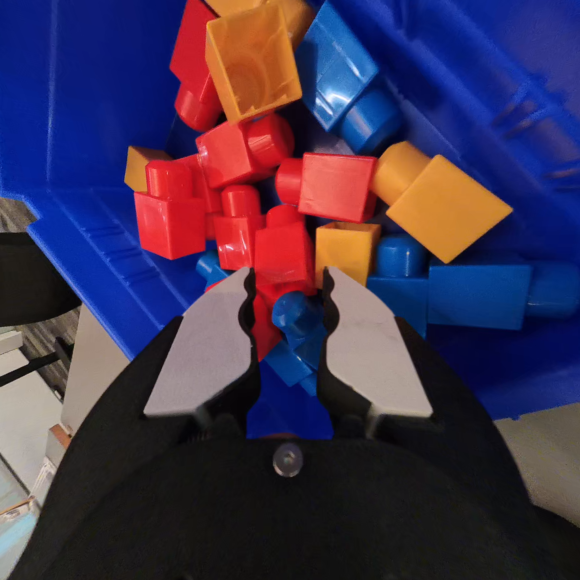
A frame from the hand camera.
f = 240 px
Need the farther of the surface at 230,404 and the surface at 146,56 from the camera.

surface at 146,56

Figure out the depth difference between the surface at 224,228 and the closer surface at 162,175
[centimetres] Leave out the unit.

2.5

Which has more distance from the camera: the surface at 455,468 or the surface at 30,423?

surface at 30,423

Estimate depth: the surface at 379,433. [centimetres] Leave out the unit.

6.4

How far is it from the surface at 162,175 over to the surface at 224,228 (centimetres)? Leave out the unit.

4.7

